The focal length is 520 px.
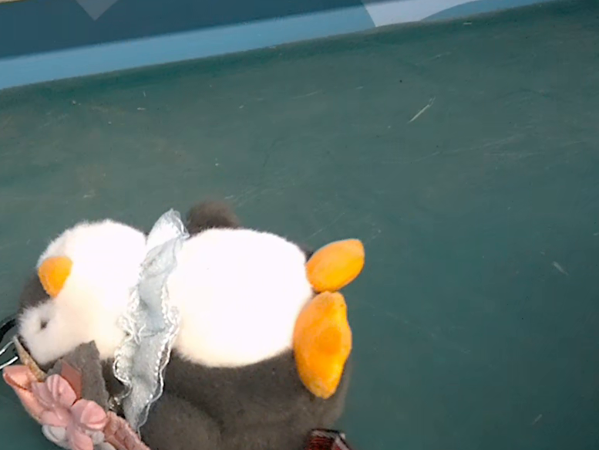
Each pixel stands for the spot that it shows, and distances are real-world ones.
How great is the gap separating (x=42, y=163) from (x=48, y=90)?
0.077 m

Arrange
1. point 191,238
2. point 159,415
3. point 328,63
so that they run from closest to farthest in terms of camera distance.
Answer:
point 159,415 → point 191,238 → point 328,63

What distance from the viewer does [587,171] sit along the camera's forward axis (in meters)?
0.338

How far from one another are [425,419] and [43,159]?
0.225 meters

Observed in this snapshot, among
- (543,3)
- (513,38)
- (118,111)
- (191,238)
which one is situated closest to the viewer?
(191,238)

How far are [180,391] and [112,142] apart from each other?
19.4 centimetres

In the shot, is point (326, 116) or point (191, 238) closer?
point (191, 238)

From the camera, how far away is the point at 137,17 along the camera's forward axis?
381mm

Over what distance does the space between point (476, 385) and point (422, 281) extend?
5.0 centimetres

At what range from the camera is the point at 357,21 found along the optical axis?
0.470 m

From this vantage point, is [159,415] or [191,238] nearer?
[159,415]

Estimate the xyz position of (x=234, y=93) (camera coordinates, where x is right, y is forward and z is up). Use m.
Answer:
(-0.045, 0.351, 0.078)

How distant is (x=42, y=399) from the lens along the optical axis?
140mm

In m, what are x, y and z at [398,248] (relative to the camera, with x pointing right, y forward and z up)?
(0.041, 0.269, -0.012)

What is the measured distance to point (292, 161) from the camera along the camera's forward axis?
1.004ft

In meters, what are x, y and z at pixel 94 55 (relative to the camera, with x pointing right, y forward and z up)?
(-0.151, 0.373, 0.118)

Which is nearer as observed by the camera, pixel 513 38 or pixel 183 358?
pixel 183 358

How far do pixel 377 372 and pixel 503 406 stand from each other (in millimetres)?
43

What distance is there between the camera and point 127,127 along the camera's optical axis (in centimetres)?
30.7

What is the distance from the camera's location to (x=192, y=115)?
0.327m

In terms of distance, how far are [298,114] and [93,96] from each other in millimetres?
130

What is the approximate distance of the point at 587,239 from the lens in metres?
0.296

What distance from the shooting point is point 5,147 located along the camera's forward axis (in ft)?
0.907
